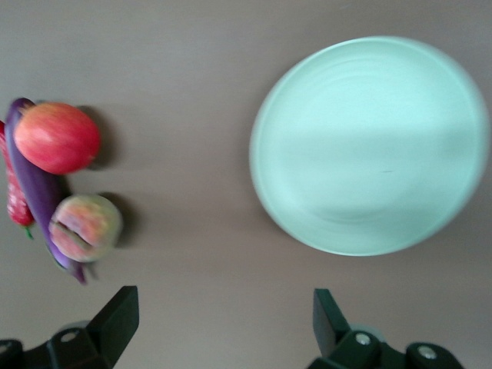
If the camera pans left, does the fruit at (57, 136) leave the frame later or earlier than whatever is at the centre right now?
A: earlier B: later
B
To approach the fruit at (57, 136), should a gripper at the image's centre head right or left in the picture?
A: left B: right
A
